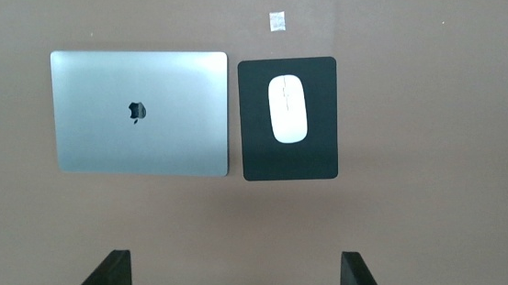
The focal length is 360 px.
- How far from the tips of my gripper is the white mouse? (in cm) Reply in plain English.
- Right now, the white mouse is 44.9 cm from the gripper tips.
